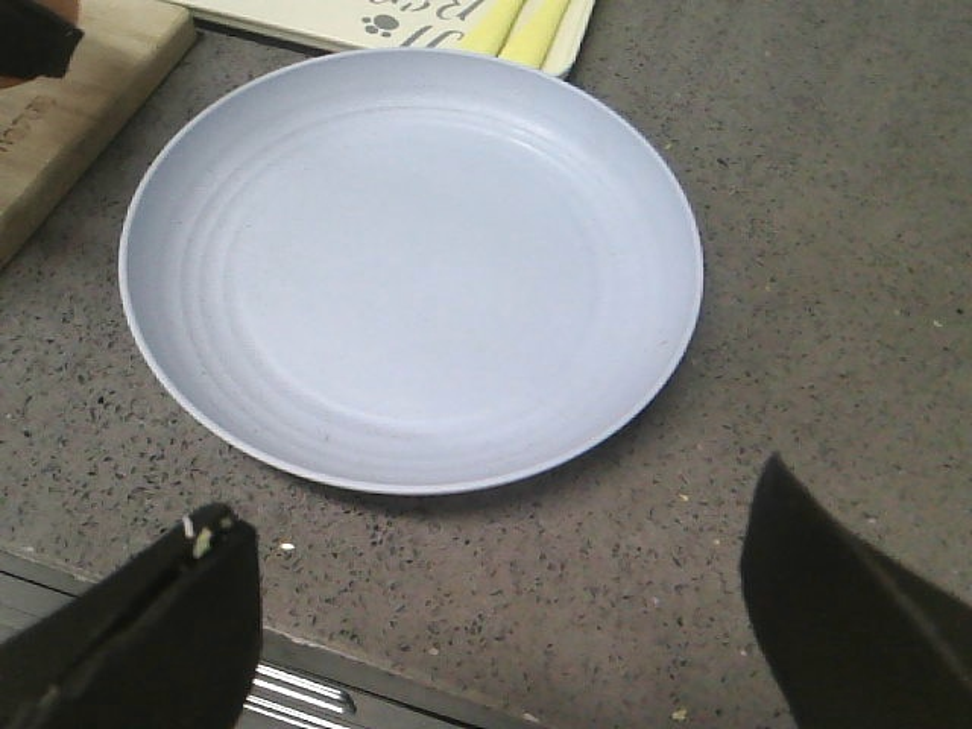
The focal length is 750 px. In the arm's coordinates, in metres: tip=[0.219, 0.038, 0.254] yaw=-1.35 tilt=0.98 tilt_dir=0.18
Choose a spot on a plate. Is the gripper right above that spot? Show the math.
Plate: pixel (410, 266)
Where the gripper would land: (471, 719)
Gap right in the picture ≈ -0.027 m
Gap up in the picture ≈ 0.174 m
Picture right, in the arm's axes = (cos(yaw), sin(yaw)) = (cos(-1.35), sin(-1.35)) = (0.219, -0.976)
Picture up, in the arm's axes = (-sin(yaw), cos(yaw)) = (0.976, 0.219)
Move = gap right × picture right + gap up × picture up = -0.027 × (0.219, -0.976) + 0.174 × (0.976, 0.219) = (0.164, 0.064) m
New position = tip + move = (0.219, 0.038) + (0.164, 0.064) = (0.383, 0.102) m
Length of the move = √(0.164² + 0.064²) = 0.176 m
Lined up (within 0.02 m)? 0.176 ≥ 0.02, so no
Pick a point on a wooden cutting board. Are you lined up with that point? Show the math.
Wooden cutting board: pixel (58, 122)
Where the gripper would land: (471, 719)
Gap right in the picture ≈ -0.186 m
Gap up in the picture ≈ 0.239 m
Picture right, in the arm's axes = (cos(yaw), sin(yaw)) = (cos(-1.35), sin(-1.35)) = (0.219, -0.976)
Picture up, in the arm's axes = (-sin(yaw), cos(yaw)) = (0.976, 0.219)
Move = gap right × picture right + gap up × picture up = -0.186 × (0.219, -0.976) + 0.239 × (0.976, 0.219) = (0.193, 0.234) m
New position = tip + move = (0.219, 0.038) + (0.193, 0.234) = (0.412, 0.272) m
Length of the move = √(0.193² + 0.234²) = 0.303 m
Lined up (within 0.02 m)? 0.303 ≥ 0.02, so no
